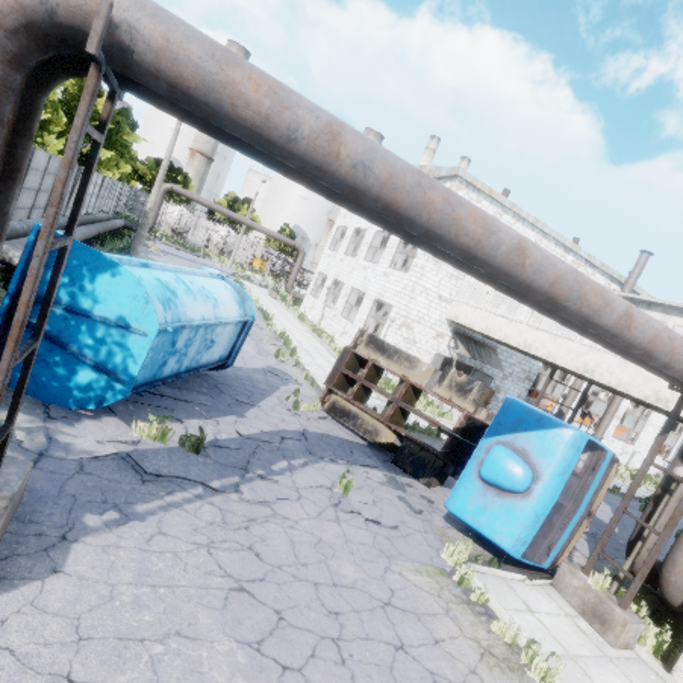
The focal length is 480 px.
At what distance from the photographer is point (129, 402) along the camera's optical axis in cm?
1034

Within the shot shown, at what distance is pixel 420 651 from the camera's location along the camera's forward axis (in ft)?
19.7

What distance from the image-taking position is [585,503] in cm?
943

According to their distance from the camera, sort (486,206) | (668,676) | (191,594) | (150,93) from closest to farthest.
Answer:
1. (150,93)
2. (191,594)
3. (668,676)
4. (486,206)

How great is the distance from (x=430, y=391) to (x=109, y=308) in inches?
337

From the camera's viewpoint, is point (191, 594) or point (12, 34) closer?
point (12, 34)

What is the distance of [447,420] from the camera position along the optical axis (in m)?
22.2

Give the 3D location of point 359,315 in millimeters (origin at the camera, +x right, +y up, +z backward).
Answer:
(1264, 1464, -30326)

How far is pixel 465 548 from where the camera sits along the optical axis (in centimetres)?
893

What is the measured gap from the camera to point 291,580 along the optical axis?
21.4ft

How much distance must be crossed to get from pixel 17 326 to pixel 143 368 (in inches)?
196

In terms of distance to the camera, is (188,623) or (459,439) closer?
(188,623)

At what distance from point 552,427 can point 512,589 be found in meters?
3.24

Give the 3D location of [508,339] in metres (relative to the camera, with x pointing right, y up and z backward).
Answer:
(7.43, 0.02, -20.87)

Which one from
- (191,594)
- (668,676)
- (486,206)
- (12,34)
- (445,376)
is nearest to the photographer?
(12,34)

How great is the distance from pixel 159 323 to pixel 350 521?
4.94 meters

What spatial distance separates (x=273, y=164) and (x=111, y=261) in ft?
14.6

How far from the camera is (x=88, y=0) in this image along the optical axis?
3962 millimetres

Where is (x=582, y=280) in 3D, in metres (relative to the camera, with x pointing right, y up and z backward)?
(3.01, 0.74, -5.83)

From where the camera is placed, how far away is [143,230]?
3086 centimetres

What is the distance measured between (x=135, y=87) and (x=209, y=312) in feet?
22.0

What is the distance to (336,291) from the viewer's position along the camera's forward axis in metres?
43.4
